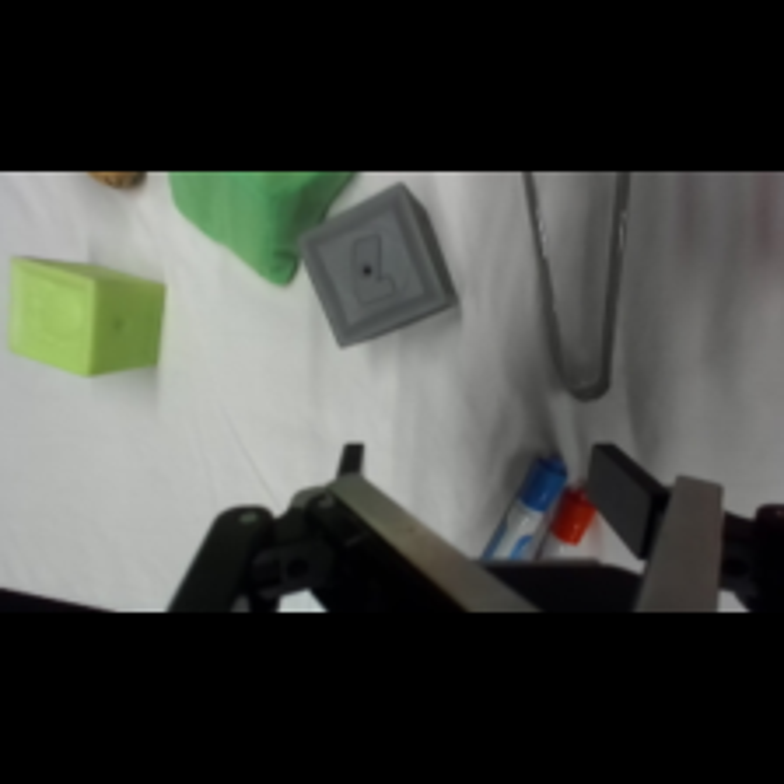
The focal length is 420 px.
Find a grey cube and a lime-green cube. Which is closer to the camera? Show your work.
Grey cube: at (376, 267), depth ≈ 19.0 cm
Lime-green cube: at (82, 320), depth ≈ 23.2 cm
Depths: 19.0 < 23.2
Closer: grey cube
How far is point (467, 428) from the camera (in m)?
0.247
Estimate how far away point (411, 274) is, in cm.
18.7
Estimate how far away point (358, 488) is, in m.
0.107
